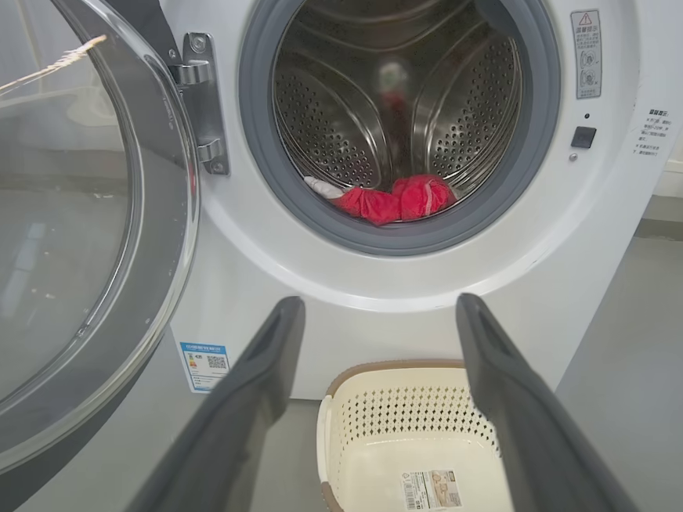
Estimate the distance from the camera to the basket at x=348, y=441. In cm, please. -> 57.3 cm.
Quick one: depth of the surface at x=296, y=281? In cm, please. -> 51.3 cm.
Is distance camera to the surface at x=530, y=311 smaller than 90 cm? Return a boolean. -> True
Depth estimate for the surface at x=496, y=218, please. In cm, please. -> 45.5 cm.
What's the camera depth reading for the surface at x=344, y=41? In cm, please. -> 66.7 cm.
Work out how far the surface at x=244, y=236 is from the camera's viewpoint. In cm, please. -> 49.5 cm.
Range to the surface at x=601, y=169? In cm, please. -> 40.1 cm.
